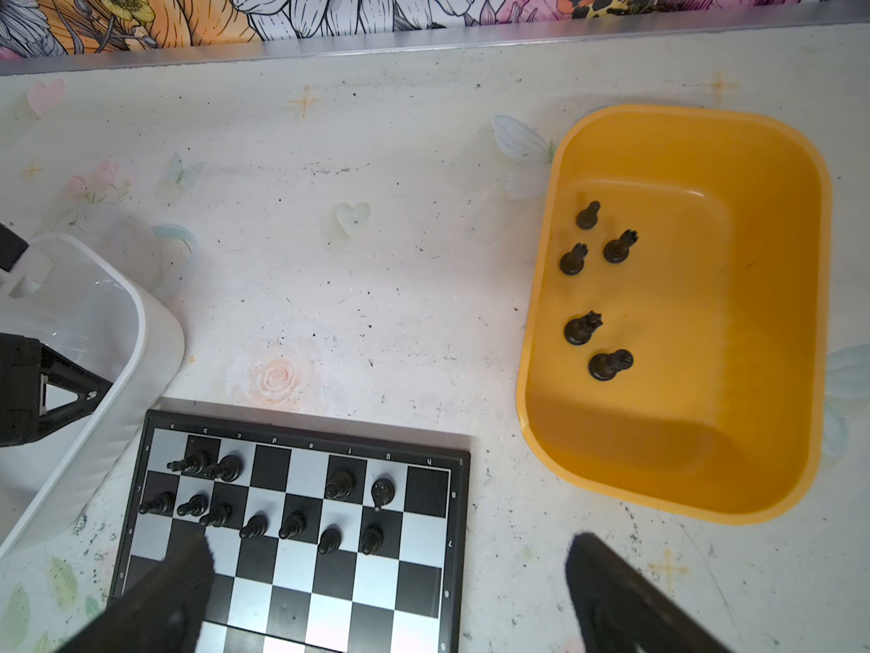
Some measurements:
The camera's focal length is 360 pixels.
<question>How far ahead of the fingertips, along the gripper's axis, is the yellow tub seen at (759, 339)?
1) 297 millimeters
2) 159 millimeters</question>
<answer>2)</answer>
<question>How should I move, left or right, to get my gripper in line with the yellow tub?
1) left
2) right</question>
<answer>2)</answer>
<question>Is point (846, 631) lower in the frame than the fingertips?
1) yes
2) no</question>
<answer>1)</answer>
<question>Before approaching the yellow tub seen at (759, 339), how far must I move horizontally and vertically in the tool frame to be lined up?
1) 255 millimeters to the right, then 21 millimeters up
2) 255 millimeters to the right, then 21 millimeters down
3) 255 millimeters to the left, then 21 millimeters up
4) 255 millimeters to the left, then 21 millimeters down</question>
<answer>2)</answer>
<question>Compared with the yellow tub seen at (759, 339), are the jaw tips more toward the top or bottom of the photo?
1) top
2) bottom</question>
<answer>2)</answer>
